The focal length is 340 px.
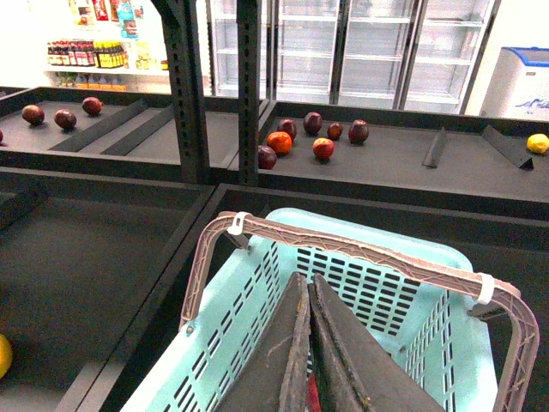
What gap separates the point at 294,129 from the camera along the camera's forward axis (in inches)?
52.55

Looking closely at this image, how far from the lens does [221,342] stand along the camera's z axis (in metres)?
0.401

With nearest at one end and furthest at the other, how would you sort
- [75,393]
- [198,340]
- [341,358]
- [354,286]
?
1. [341,358]
2. [198,340]
3. [75,393]
4. [354,286]

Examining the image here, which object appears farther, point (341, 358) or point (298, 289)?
point (298, 289)

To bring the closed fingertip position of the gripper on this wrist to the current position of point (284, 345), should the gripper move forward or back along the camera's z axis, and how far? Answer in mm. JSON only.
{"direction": "back", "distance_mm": 35}

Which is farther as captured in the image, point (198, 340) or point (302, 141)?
point (302, 141)

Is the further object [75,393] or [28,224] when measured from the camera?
[28,224]

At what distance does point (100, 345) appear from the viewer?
1.583ft

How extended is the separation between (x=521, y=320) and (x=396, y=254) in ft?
0.326

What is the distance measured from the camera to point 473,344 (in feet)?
1.103

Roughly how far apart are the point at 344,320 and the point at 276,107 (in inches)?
62.63

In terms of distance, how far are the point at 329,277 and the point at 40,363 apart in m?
0.467

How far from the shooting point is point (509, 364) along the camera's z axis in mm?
258

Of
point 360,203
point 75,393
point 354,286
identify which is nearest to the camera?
point 75,393

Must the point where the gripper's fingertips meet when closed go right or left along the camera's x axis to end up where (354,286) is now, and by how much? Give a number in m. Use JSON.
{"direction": "right", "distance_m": 0.118}

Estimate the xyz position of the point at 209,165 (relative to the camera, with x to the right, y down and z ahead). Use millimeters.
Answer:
(-177, -123, 943)

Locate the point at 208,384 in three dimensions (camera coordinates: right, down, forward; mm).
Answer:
(-74, 198, 385)

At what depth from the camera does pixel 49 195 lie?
0.955 meters

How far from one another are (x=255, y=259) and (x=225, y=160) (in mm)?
595

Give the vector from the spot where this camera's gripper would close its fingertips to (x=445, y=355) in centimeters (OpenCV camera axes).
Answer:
(18.8, 14.6, 28.7)

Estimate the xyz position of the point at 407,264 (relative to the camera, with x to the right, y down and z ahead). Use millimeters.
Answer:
(106, 44, 273)

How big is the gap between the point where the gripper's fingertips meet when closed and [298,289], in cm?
1.5

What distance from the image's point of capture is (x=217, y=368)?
400 mm

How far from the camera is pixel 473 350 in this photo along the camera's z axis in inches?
13.03

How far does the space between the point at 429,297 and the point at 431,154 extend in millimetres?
896

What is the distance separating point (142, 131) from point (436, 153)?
113.0cm

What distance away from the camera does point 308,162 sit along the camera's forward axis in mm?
1199
